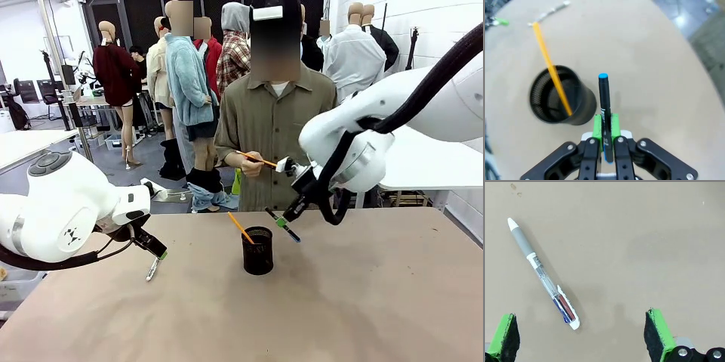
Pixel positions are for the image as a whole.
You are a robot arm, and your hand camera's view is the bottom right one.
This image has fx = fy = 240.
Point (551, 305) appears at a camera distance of 245 mm.
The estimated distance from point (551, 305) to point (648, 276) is 106 mm.
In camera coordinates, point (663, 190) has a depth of 248 mm.
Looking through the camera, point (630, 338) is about 243 mm away.
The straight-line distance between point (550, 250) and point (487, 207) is 97 mm.
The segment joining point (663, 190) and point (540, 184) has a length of 140 mm.
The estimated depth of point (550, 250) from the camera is 247 mm.
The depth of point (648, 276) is 245 mm.
